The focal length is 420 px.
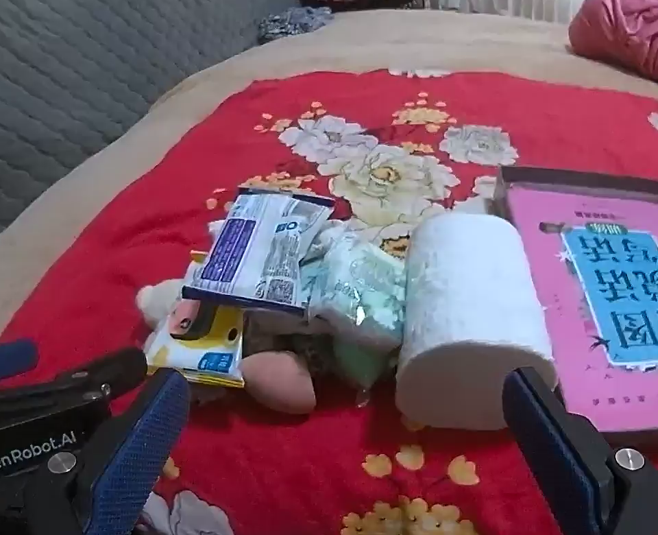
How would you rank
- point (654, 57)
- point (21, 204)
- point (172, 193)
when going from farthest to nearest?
point (654, 57)
point (21, 204)
point (172, 193)

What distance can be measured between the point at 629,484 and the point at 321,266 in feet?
0.717

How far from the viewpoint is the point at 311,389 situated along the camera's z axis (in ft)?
0.814

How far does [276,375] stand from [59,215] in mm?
446

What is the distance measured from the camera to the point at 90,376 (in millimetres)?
136

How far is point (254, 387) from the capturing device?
0.246 metres

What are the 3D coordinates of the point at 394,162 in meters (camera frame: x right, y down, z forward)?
(0.081, -0.131, 0.512)

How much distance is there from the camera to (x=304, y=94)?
0.707 meters

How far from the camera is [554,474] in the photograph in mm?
78

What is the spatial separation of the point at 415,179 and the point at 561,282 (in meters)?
0.215

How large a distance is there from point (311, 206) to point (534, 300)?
16.2 centimetres

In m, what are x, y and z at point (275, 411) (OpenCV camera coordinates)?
(-0.035, 0.093, 0.262)

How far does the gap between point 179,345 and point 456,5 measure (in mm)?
2871

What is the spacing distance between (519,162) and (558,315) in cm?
27.5

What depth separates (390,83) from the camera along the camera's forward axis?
0.714 m

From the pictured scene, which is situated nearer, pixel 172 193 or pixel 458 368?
pixel 458 368

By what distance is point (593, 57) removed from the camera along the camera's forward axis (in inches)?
36.78

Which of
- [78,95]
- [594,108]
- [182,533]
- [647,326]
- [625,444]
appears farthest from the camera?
[78,95]

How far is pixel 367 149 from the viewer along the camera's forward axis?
0.546 meters

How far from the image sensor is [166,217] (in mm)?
444

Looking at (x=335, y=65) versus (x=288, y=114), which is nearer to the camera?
(x=288, y=114)

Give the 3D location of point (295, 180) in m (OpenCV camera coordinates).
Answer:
(-0.039, -0.101, 0.483)

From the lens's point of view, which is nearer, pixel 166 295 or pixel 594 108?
pixel 166 295
